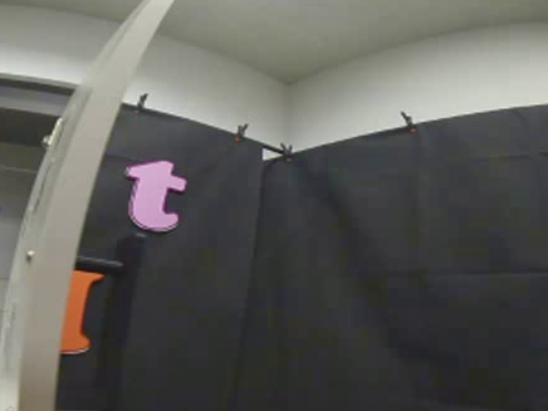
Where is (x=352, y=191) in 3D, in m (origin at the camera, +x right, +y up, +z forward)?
(0.238, 0.055, 1.209)

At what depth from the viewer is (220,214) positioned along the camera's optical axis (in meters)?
1.33

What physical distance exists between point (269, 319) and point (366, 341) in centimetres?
35.1

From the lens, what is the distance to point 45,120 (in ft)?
2.10

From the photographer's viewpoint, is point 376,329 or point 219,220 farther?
point 219,220

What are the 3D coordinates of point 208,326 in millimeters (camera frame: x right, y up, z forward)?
(-195, -409, 1138)

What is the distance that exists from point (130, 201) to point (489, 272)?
99.4cm

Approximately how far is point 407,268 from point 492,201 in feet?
0.96

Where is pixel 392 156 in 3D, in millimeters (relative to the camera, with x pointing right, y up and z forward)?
(352, 178, 1158)

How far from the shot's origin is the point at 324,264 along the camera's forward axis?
3.779 feet

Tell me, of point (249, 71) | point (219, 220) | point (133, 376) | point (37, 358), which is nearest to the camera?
point (37, 358)

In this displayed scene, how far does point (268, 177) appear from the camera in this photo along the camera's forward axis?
5.001ft

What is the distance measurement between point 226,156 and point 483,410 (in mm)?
1203

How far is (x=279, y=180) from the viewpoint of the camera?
1.47 meters

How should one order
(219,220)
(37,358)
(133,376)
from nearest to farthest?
(37,358)
(133,376)
(219,220)

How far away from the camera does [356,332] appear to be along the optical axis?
38.20 inches

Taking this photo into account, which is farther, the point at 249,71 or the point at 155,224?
the point at 249,71

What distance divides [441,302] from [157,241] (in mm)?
808

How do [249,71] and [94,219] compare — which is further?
[249,71]

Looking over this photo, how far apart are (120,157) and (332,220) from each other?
687 mm

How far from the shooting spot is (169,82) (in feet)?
6.28

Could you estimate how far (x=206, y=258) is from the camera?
1.23 metres

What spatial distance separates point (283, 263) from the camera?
126.1 centimetres
